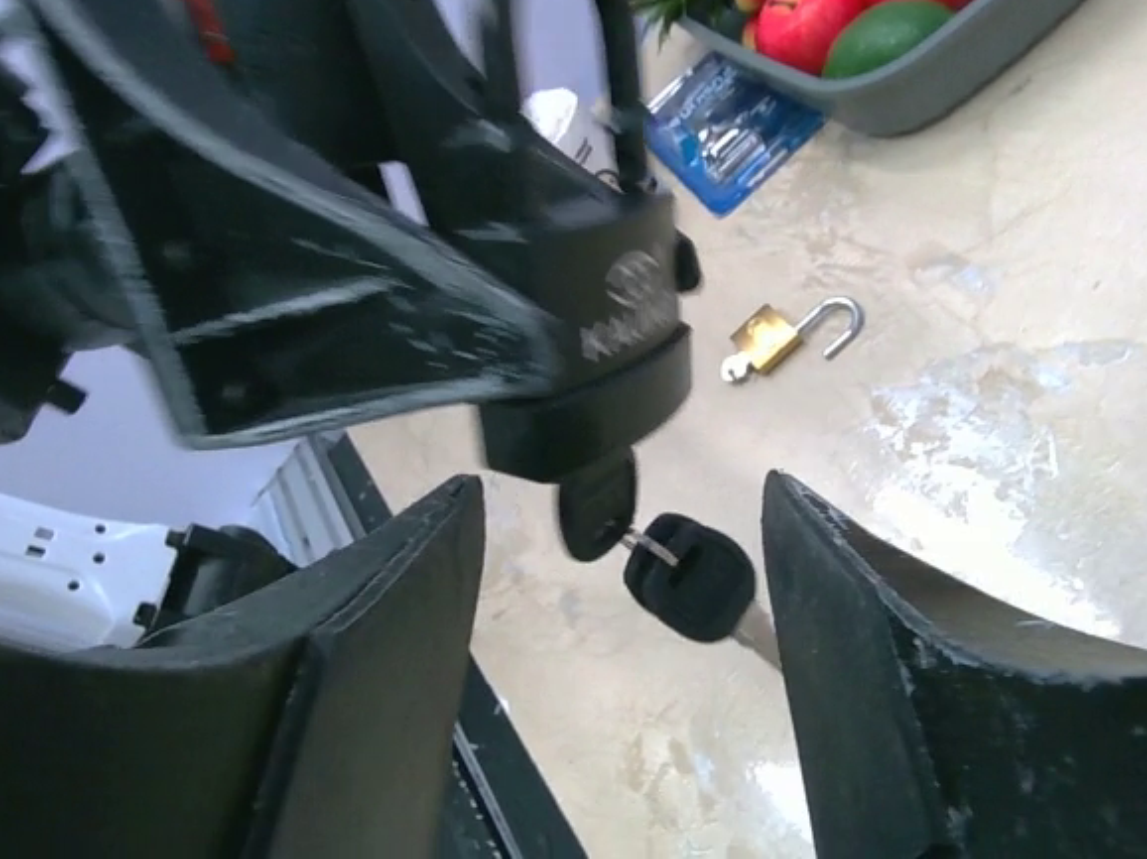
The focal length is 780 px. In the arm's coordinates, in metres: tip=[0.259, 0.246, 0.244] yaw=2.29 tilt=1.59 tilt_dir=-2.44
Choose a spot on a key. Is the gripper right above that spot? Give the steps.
Key: at (600, 492)
Where the gripper would land: (1009, 767)
Gap right in the picture ~ -0.015 m
Gap up in the picture ~ 0.012 m
Picture right, in the arm's axes = (cos(yaw), sin(yaw)) = (cos(2.29), sin(2.29)) = (-0.659, 0.752)
Picture up, in the arm's axes = (-sin(yaw), cos(yaw)) = (-0.752, -0.659)
Move = gap right * picture right + gap up * picture up = -0.015 * (-0.659, 0.752) + 0.012 * (-0.752, -0.659) = (0.001, -0.019) m
Goal = tip + move = (0.259, 0.246) + (0.001, -0.019) = (0.260, 0.227) m
Length of the move = sqrt(0.001**2 + (-0.019)**2) = 0.019 m
Lined up (within 0.02 m)? 0.019 < 0.02, so yes
